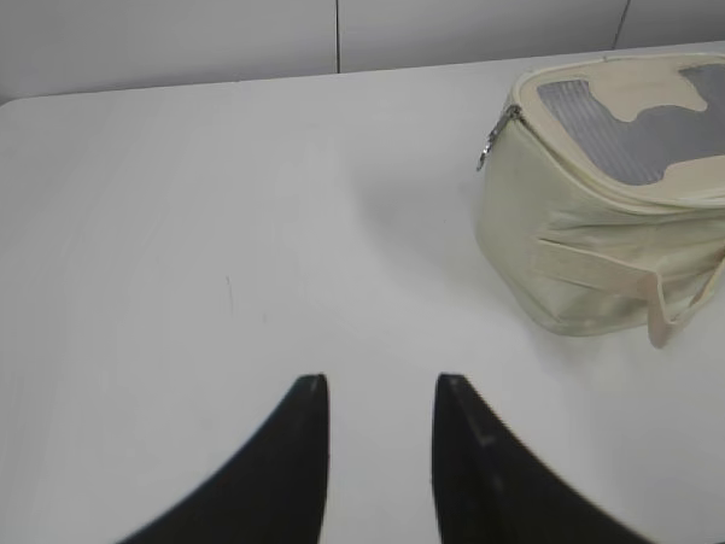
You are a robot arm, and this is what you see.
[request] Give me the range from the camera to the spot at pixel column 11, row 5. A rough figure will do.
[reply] Around 59 centimeters.
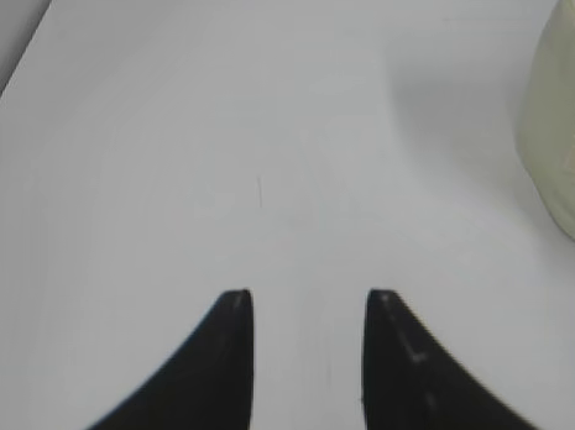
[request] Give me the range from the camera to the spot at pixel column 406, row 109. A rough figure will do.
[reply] Around 53 centimeters.
